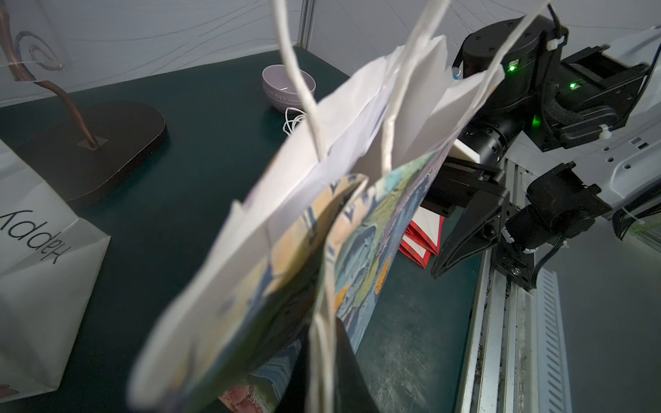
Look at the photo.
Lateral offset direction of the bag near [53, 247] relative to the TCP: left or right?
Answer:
left
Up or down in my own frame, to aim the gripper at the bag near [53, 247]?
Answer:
down
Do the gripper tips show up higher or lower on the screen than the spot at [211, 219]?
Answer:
lower
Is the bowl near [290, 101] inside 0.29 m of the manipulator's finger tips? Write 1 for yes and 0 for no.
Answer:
0
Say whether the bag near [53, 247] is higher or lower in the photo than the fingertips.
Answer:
higher
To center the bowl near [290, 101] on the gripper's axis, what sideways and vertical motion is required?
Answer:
left 0.073 m, then up 0.043 m
